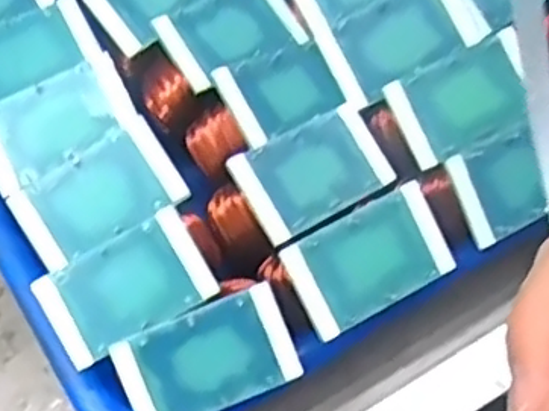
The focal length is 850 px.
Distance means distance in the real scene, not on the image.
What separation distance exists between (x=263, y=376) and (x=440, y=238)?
0.232 feet

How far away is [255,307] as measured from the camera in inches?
9.72

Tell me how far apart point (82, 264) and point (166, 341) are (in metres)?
0.036

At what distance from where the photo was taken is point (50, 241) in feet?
0.861

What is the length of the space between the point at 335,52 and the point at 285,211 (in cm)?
6.3

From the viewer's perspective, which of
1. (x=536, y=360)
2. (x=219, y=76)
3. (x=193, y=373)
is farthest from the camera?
(x=219, y=76)

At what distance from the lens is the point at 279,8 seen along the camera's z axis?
304 mm

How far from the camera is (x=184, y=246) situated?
255mm

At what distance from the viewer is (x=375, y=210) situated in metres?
0.262

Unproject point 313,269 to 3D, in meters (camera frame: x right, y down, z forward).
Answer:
(0.011, 0.019, 0.255)

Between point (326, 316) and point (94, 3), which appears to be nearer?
point (326, 316)

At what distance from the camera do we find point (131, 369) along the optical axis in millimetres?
242

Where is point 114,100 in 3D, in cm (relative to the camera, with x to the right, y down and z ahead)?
(-5.2, -3.4, 27.6)

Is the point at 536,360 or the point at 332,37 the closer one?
the point at 536,360

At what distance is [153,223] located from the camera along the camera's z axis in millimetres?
256

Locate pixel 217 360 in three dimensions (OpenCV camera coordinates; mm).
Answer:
(-17, 45, 246)

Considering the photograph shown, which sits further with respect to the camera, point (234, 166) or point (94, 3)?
point (94, 3)

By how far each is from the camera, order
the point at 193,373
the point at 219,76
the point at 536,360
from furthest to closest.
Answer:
the point at 219,76 > the point at 193,373 > the point at 536,360

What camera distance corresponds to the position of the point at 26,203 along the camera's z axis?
10.44 inches

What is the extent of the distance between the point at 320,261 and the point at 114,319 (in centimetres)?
6.5

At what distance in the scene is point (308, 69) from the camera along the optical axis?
0.293 m

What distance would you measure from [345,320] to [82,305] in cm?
8.0

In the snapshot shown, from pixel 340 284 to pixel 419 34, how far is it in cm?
9.3
